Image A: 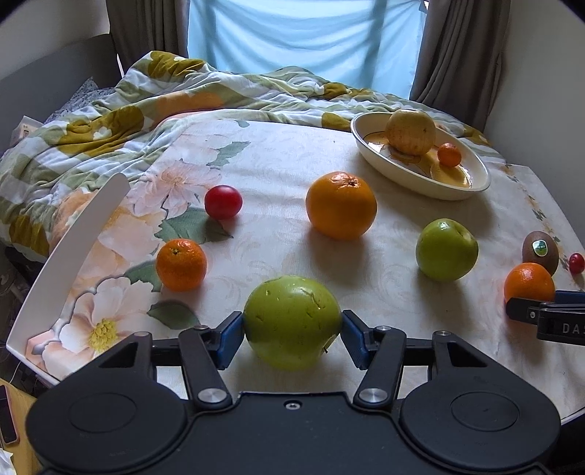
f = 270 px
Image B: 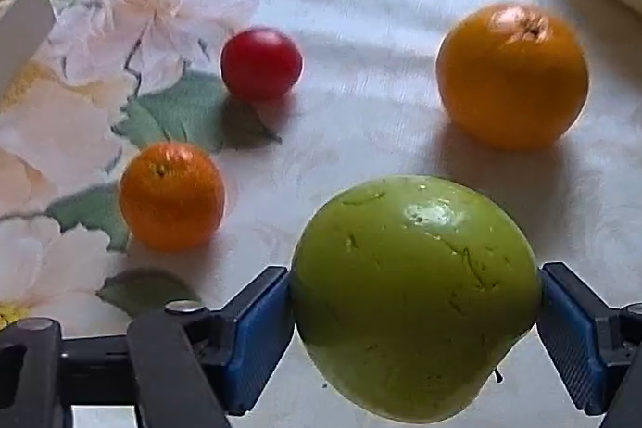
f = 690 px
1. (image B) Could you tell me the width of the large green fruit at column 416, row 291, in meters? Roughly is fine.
roughly 0.04 m
